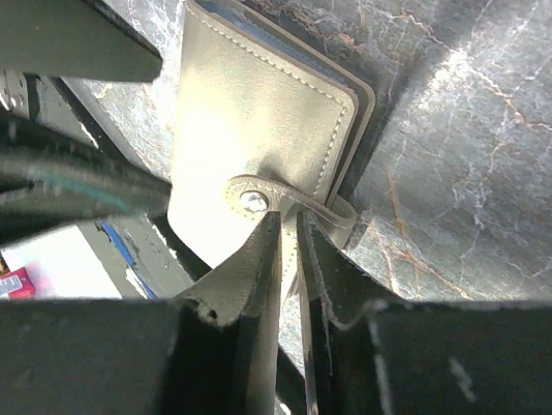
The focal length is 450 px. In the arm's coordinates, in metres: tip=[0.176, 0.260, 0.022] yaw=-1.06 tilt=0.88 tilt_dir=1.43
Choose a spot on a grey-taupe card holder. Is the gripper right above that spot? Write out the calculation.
Grey-taupe card holder: pixel (275, 107)
Where the gripper would land: (321, 203)
Offset right in the image ≈ -0.006 m
Offset up in the image ≈ 0.037 m
Image right, in the arm's axes = (cos(yaw), sin(yaw)) = (cos(-1.06), sin(-1.06)) = (0.489, -0.872)
Image up, in the arm's axes = (-sin(yaw), cos(yaw)) = (0.872, 0.489)
Move = offset right × image right + offset up × image up = -0.006 × (0.489, -0.872) + 0.037 × (0.872, 0.489) = (0.029, 0.023) m
Target = tip + move = (0.176, 0.260) + (0.029, 0.023) = (0.205, 0.283) m
Distance to move = √(0.029² + 0.023²) = 0.037 m
Lined up (within 0.02 m)? 0.037 ≥ 0.02, so no
